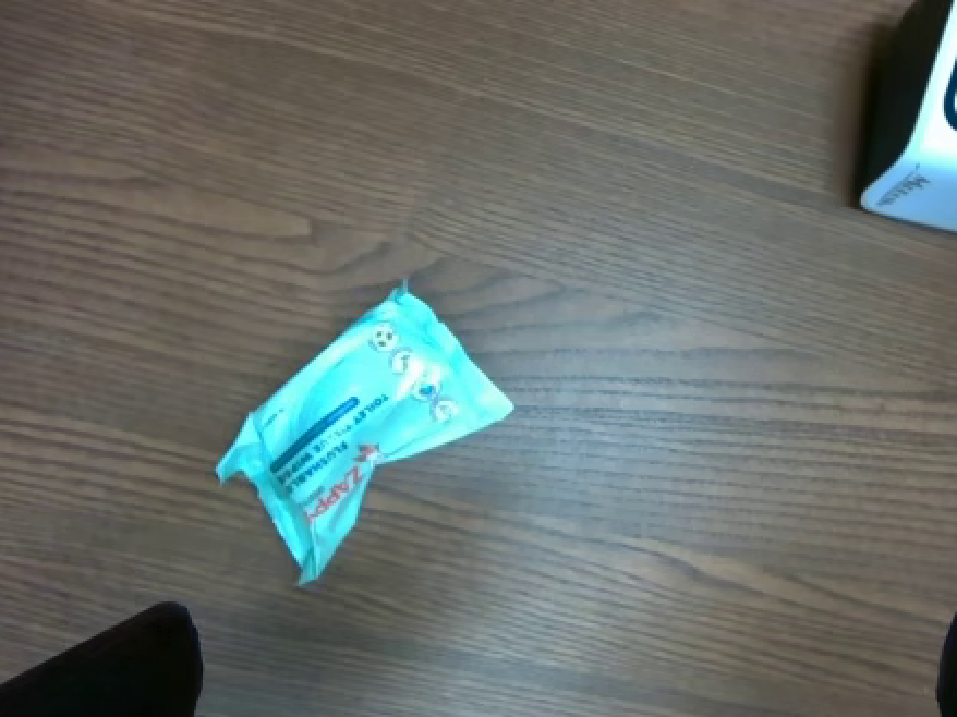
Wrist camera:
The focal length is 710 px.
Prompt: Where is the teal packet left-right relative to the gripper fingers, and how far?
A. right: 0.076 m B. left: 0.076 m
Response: B.

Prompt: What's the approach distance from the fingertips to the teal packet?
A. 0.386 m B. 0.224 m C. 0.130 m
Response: B.

